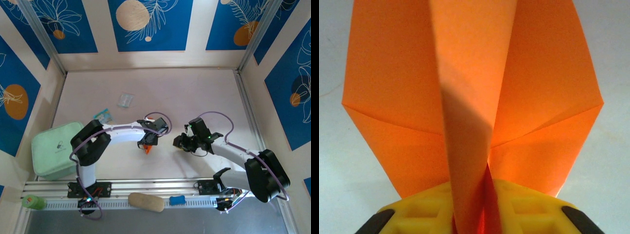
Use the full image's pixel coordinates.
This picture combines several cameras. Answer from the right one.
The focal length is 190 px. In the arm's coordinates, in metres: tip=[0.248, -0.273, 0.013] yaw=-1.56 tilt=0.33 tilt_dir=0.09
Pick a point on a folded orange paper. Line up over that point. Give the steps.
Folded orange paper: at (538, 92)
Spot straight below the gripper: (478, 188)
Error right in the image ≈ 0.027 m
Error up in the image ≈ 0.046 m
Image right, in the arm's axes = (cos(yaw), sin(yaw)) = (cos(-1.56), sin(-1.56)) = (0.011, -1.000)
Image up, in the arm's axes = (-sin(yaw), cos(yaw)) = (1.000, 0.011)
Move = error right × image right + error up × image up = 0.027 × (0.011, -1.000) + 0.046 × (1.000, 0.011) = (0.046, -0.026) m
New position = tip + move = (0.248, -0.273) + (0.046, -0.026) = (0.294, -0.299) m
Length of the move = √(0.046² + (-0.026)²) = 0.053 m
Lined up already (within 0.02 m)? 0.053 ≥ 0.02, so no
